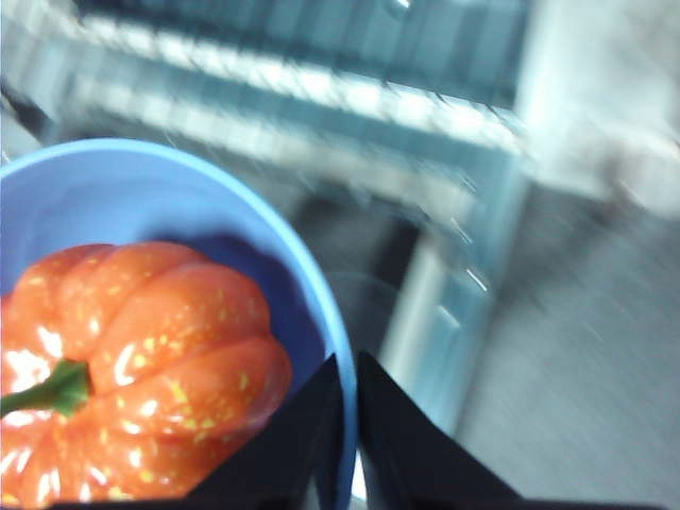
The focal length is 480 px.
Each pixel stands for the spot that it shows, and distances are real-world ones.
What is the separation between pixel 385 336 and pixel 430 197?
0.079m

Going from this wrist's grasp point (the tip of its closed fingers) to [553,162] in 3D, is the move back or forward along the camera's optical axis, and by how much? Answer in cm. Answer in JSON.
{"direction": "forward", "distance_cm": 8.3}

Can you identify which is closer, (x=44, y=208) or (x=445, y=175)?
(x=44, y=208)

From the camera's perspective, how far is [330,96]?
275mm

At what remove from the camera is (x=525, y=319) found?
24.1 centimetres

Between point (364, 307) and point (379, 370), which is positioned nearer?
point (379, 370)

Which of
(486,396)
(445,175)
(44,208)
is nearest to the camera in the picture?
(44,208)

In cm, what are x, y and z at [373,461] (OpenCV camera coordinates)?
(0.5, 4.0, 9.3)

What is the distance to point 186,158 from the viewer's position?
11.7 cm

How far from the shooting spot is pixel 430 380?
0.810 ft

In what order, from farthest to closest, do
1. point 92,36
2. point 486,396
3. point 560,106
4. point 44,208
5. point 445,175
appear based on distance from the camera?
point 92,36 → point 445,175 → point 486,396 → point 560,106 → point 44,208

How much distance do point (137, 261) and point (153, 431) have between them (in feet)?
0.135

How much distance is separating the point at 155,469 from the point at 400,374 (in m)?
0.165

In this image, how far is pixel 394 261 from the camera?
26.0 centimetres

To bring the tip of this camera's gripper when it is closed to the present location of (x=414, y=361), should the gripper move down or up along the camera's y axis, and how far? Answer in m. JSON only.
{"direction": "down", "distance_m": 0.027}

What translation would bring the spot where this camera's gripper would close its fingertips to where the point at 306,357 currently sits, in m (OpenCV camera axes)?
(-0.013, 0.000, 0.013)

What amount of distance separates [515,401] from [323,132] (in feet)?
0.584

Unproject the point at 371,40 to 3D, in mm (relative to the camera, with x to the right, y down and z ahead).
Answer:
(12, -116, 262)

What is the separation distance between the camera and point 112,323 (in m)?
0.111

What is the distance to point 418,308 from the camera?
0.254 m

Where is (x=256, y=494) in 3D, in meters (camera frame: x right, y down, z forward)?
(-0.013, 0.034, 0.067)

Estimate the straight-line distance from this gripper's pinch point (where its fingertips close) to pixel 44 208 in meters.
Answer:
0.098

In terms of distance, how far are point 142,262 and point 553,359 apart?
0.196 metres

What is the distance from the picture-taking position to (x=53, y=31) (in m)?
0.281

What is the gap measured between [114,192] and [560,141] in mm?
172

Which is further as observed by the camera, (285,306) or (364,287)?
(364,287)

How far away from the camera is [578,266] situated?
0.783 ft
